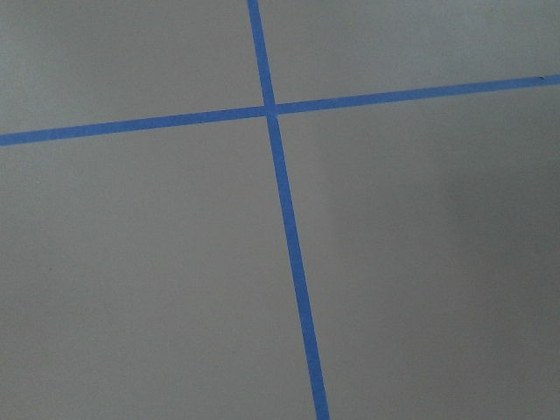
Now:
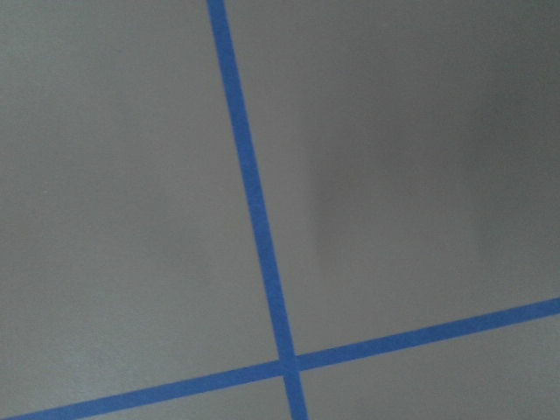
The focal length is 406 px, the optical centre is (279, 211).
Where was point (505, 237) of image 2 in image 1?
out of view
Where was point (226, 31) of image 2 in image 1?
[313, 335]
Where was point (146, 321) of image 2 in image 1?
out of view
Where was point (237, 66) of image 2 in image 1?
[320, 362]
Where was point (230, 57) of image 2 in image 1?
[315, 355]
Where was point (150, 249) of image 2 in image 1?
out of view
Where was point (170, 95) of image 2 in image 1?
[268, 383]
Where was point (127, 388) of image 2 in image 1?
out of view
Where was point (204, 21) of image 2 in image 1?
[297, 327]
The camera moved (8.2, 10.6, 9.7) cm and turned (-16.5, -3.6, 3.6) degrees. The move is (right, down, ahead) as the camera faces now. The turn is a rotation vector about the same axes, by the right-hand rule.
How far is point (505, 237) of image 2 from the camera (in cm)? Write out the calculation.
Same point in image 1: out of view, so can't triangulate
Depth ≈ 24.7 cm
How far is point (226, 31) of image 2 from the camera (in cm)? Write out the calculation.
Same point in image 1: (313, 335)
Lens distortion: small
Without the rotation = (313, 335) rotated by (16.5, 3.6, -3.6) degrees = (341, 212)
Parallax in y = 212 − 31 = 181 px
Pixels from centre = 212 − 211 = 1 px
Depth = (focal length × move down − pixels from centre × move ahead) ÷ parallax = (406 × 10.6 − 1 × 9.7) ÷ 181 = (4303.6 − 9.7) ÷ 181 = 4293.9 ÷ 181 = 23.7 cm
